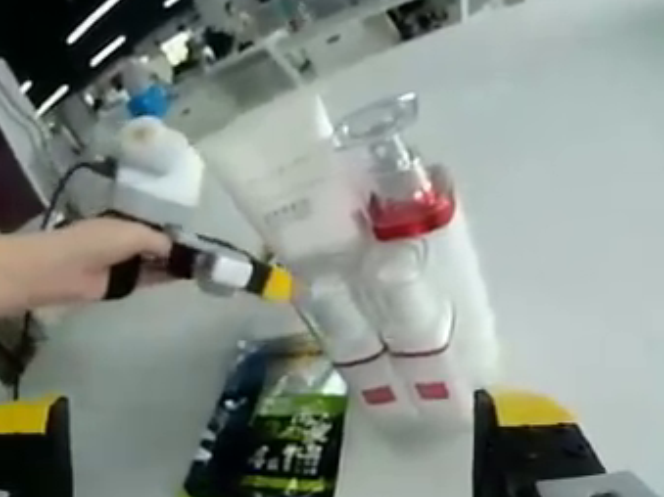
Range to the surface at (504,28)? 0.753 m
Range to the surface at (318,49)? 2.310 m
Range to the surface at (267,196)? 0.183 m
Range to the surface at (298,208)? 0.185 m
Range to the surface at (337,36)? 2.253 m
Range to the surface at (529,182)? 0.349 m
